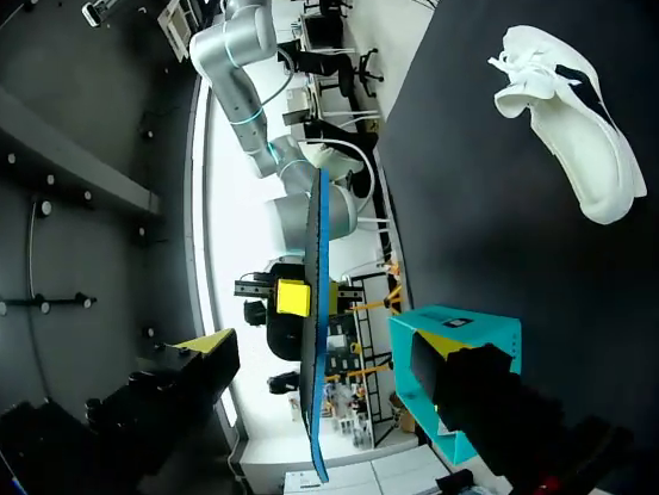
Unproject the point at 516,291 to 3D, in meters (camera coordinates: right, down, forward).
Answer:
(0.348, 0.085, 0.369)

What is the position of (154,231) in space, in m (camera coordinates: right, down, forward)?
(-2.347, -0.189, 2.783)

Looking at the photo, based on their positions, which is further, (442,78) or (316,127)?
(316,127)

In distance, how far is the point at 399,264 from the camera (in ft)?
3.287

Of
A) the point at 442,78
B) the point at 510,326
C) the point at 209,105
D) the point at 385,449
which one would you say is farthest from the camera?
the point at 209,105

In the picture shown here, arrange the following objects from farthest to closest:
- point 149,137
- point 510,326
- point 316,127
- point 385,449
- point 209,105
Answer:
1. point 209,105
2. point 149,137
3. point 385,449
4. point 316,127
5. point 510,326

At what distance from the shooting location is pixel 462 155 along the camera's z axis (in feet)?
1.553

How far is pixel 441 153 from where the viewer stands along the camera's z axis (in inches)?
22.04

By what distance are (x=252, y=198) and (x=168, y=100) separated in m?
2.348

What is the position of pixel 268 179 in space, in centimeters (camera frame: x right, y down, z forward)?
(-83.8, -93.4, 331.5)

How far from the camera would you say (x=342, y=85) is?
2659 millimetres

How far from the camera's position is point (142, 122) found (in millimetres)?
2560

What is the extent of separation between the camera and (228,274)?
10.414ft

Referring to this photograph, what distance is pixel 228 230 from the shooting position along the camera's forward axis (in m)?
3.235

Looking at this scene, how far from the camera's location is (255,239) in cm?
323.0

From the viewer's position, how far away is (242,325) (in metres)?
3.110

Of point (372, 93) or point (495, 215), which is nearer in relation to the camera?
point (495, 215)

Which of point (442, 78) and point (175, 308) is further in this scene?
point (175, 308)

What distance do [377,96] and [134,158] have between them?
3.345 meters

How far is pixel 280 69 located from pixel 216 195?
249.3 cm

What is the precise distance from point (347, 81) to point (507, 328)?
311.0cm

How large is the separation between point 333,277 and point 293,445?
2523 mm

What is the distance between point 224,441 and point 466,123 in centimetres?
406.1
